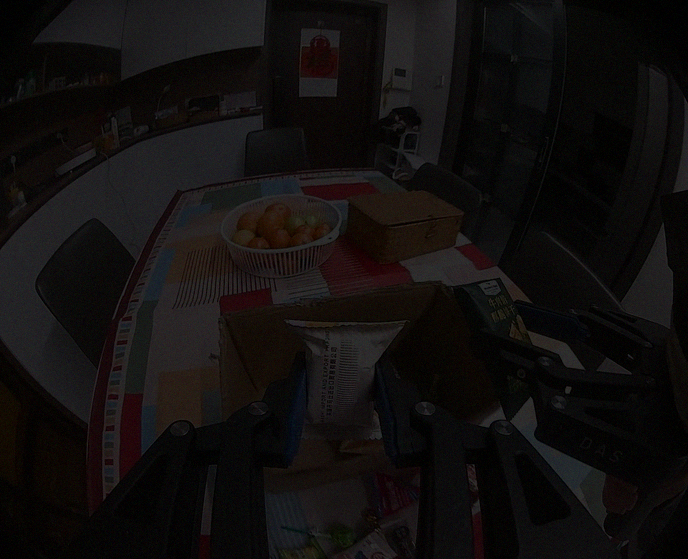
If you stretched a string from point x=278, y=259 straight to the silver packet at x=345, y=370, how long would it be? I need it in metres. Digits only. 0.378
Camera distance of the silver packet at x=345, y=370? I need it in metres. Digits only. 0.105
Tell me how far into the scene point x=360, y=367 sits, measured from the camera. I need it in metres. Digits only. 0.106
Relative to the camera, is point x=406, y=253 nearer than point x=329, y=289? no
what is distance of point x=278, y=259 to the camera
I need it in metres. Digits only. 0.455
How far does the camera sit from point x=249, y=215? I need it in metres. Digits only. 0.559
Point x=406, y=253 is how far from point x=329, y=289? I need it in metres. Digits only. 0.192
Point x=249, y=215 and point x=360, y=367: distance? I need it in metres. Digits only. 0.544
